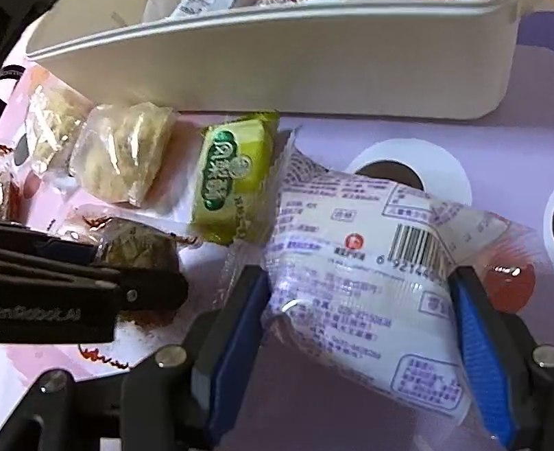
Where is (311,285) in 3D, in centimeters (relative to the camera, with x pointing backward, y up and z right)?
(-10.8, -1.6, 0.9)

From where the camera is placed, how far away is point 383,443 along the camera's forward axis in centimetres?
16.0

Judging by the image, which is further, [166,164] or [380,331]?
[166,164]

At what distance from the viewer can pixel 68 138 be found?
11.07 inches

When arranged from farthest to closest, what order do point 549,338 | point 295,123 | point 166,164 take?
point 166,164 > point 295,123 > point 549,338

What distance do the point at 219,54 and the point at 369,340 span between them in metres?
0.142

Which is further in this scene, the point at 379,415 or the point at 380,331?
the point at 379,415

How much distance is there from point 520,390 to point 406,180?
0.141 m

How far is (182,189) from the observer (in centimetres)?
25.0

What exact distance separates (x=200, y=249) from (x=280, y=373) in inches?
3.18

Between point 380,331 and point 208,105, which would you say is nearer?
point 380,331

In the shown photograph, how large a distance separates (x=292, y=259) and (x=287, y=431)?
109 mm

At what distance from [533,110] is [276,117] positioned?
13.7cm

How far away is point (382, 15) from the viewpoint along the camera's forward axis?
12.6cm

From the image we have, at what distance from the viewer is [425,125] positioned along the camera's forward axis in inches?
7.75

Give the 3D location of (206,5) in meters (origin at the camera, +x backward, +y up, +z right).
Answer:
(-0.227, 0.130, -0.048)

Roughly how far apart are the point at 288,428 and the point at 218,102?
17.9 centimetres

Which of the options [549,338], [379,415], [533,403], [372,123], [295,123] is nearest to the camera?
[533,403]

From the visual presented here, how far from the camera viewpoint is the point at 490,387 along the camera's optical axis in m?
0.074

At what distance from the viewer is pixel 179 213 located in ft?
0.802

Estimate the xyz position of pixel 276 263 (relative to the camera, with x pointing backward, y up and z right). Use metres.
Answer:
(-0.116, -0.010, 0.000)

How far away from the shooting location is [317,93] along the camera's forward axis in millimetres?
198

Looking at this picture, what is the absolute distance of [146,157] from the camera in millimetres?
239
